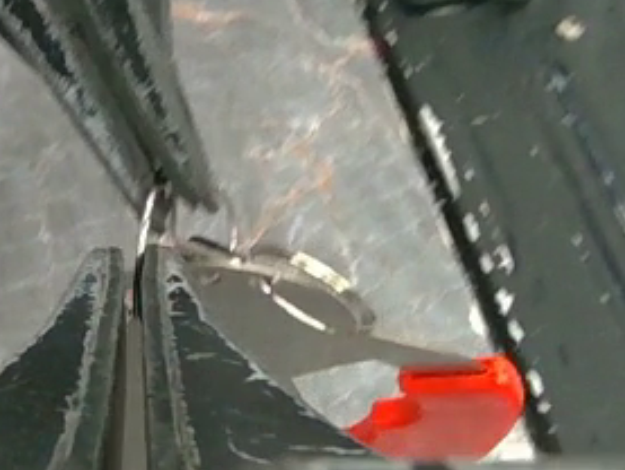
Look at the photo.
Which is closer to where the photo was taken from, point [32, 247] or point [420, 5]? point [32, 247]
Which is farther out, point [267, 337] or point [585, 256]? point [585, 256]
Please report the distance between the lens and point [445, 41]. 0.46 metres
